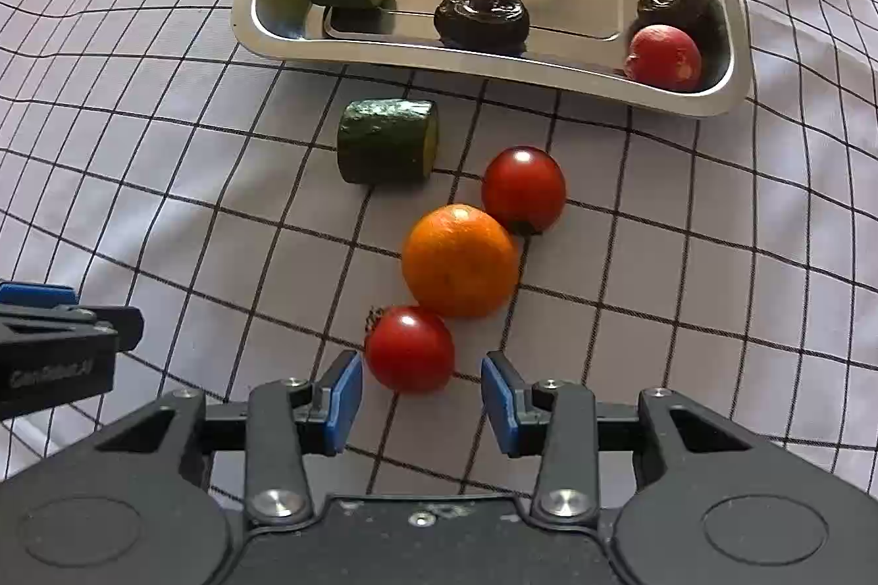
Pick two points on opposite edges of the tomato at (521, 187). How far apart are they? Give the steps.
True size ~ 3.4 cm
Opposite edges: (491, 162), (559, 217)
Size in the image = sqrt((559 - 491)**2 + (217 - 162)**2) = 87 px
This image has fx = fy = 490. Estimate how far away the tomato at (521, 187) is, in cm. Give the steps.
Depth = focal length * true size / size in the image = 490 * 3.4 / 87 = 19.1 cm
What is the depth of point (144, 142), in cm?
24.0
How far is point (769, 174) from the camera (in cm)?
20.1
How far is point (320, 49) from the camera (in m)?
0.202
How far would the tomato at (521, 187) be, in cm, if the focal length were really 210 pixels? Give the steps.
Depth = focal length * true size / size in the image = 210 * 3.4 / 87 = 8.2 cm
